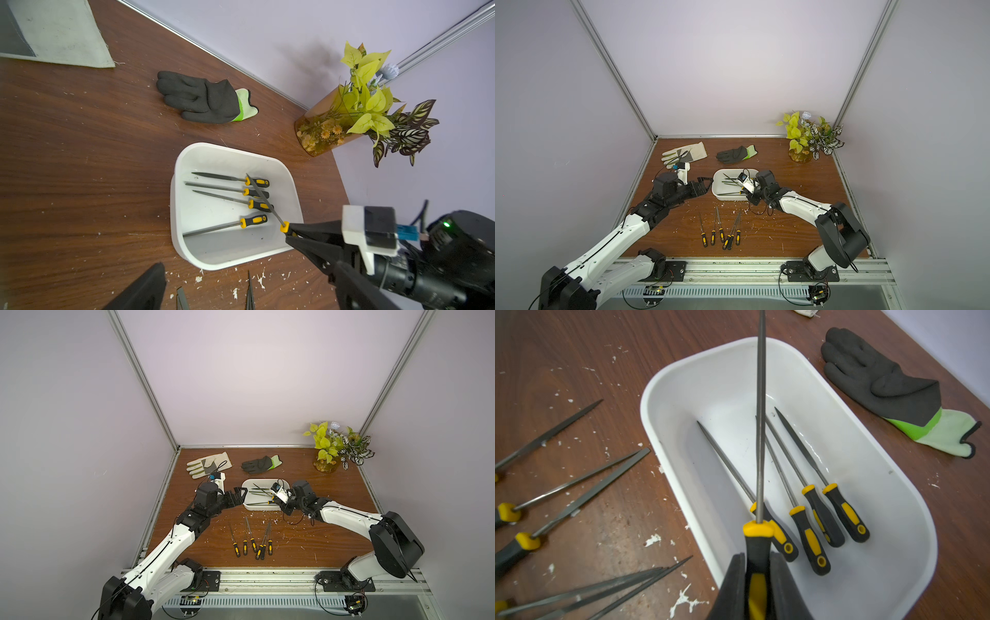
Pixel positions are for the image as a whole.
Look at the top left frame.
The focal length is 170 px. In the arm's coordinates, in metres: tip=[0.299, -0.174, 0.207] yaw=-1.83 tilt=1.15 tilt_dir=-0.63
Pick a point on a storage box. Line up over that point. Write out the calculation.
Storage box: pixel (175, 209)
Where the gripper would land: (154, 274)
Error right in the picture ≈ -0.010 m (measured in the arm's xy plane; from this camera angle, the point appears right of the landing spot)
Error up in the picture ≈ 0.061 m
Picture right, in the arm's axes = (cos(yaw), sin(yaw)) = (cos(-1.83), sin(-1.83)) = (-0.256, -0.967)
Picture up, in the arm's axes = (-sin(yaw), cos(yaw)) = (0.967, -0.256)
Move = error right × picture right + error up × picture up = -0.010 × (-0.256, -0.967) + 0.061 × (0.967, -0.256) = (0.062, -0.006) m
Goal = tip + move = (0.299, -0.174) + (0.062, -0.006) = (0.361, -0.180) m
Length of the move = √(0.062² + (-0.006)²) = 0.062 m
Lined up before the move (within 0.02 m)? 0.062 ≥ 0.02, so no
